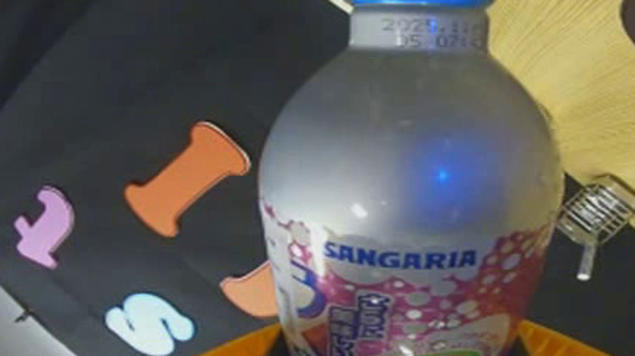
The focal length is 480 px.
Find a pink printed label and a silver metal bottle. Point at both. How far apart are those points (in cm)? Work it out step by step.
Pink printed label: pixel (399, 314), depth ≈ 8.9 cm
Silver metal bottle: pixel (411, 179), depth ≈ 7.9 cm
Difference across the image ≈ 3.1 cm
Depth difference = 8.9 − 7.9 = 1.0 cm
Distance = √(difference across the image² + depth difference²) = √(3.1² + 1.0²) = 3.3 cm
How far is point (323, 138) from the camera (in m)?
0.084
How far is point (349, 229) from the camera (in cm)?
8.1
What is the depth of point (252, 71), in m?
0.854
